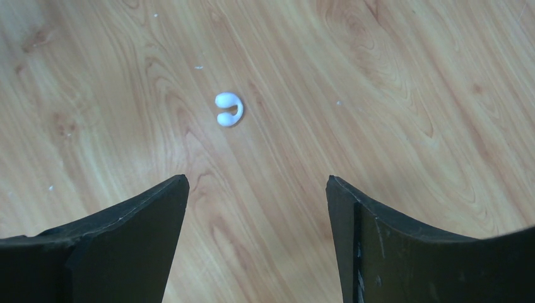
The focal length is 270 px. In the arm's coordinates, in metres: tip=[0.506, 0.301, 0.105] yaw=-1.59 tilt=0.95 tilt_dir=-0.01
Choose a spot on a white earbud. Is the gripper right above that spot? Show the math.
White earbud: at (227, 100)
Spot straight below the gripper: (261, 178)
Gap right in the picture ~ -0.027 m
Gap up in the picture ~ 0.064 m
Picture right, in the arm's axes = (cos(yaw), sin(yaw)) = (cos(-1.59), sin(-1.59)) = (-0.019, -1.000)
Picture up, in the arm's axes = (-sin(yaw), cos(yaw)) = (1.000, -0.019)
Move = gap right * picture right + gap up * picture up = -0.027 * (-0.019, -1.000) + 0.064 * (1.000, -0.019) = (0.065, 0.026) m
New position = tip + move = (0.506, 0.301) + (0.065, 0.026) = (0.571, 0.327) m
Length of the move = sqrt(0.065**2 + 0.026**2) = 0.070 m
Lined up (within 0.02 m)? 0.070 >= 0.02, so no
